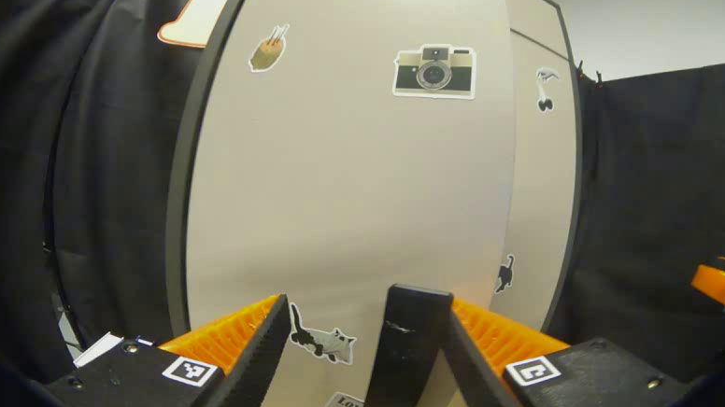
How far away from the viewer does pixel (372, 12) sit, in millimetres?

Approximately 163 mm.

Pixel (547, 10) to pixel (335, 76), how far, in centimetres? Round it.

Close to 49 cm.

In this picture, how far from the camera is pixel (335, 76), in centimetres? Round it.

About 17 cm from the camera.

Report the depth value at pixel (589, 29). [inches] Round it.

Maybe 47 in.

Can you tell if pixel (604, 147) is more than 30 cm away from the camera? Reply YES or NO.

YES

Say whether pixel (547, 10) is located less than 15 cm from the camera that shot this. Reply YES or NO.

NO

